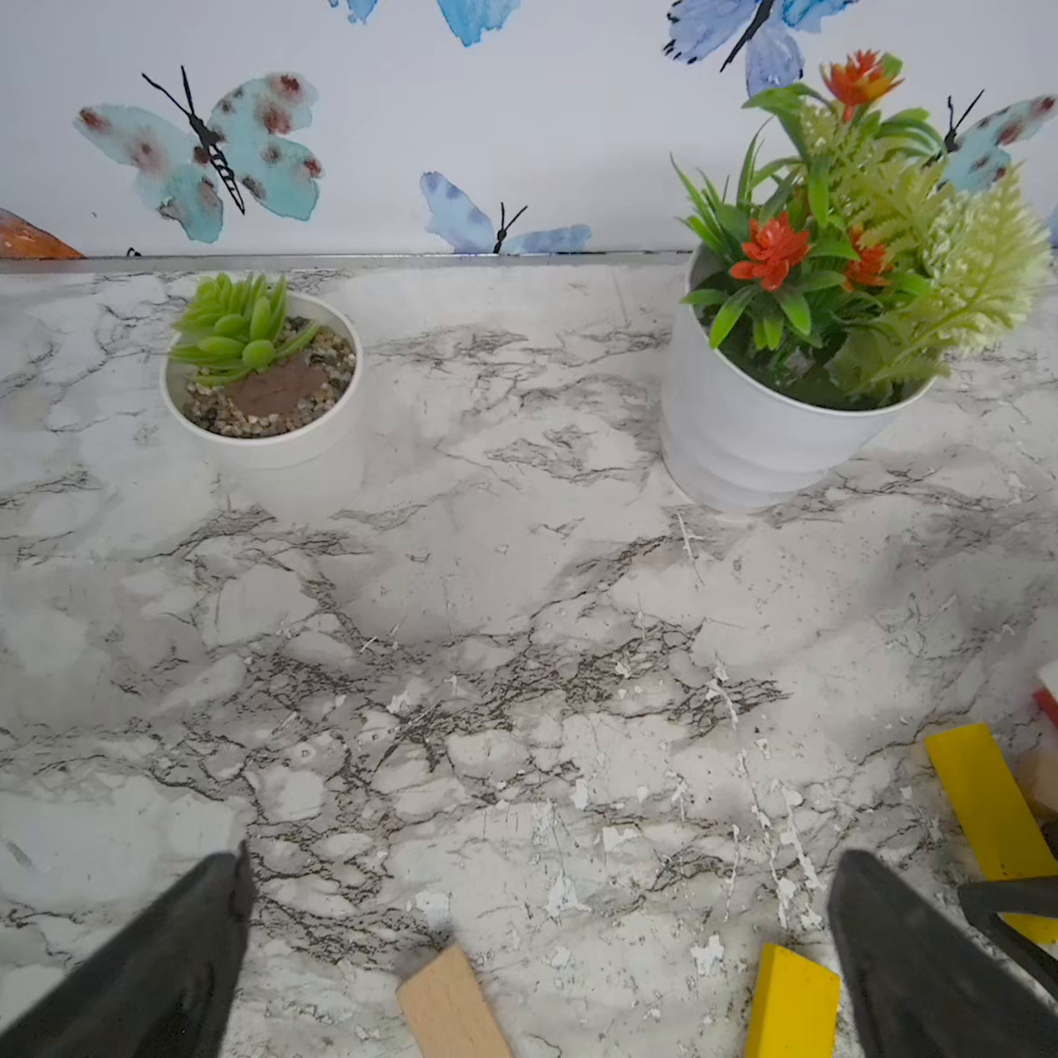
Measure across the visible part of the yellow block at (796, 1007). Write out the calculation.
Actual size ~ 3.5 cm
Endpoints: (754, 1000), (836, 1015)
Size in pixels = sqrt((836 - 754)**2 + (1015 - 1000)**2) = 83 px
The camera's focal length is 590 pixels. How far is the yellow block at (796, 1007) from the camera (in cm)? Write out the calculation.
Distance = focal length * actual size / size in pixels = 590 * 3.5 / 83 = 24.9 cm
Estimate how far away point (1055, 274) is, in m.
0.506
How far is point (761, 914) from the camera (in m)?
0.279
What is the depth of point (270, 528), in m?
0.342
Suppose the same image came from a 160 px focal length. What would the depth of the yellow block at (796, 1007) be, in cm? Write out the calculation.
Distance = focal length * actual size / size in pixels = 160 * 3.5 / 83 = 6.7 cm
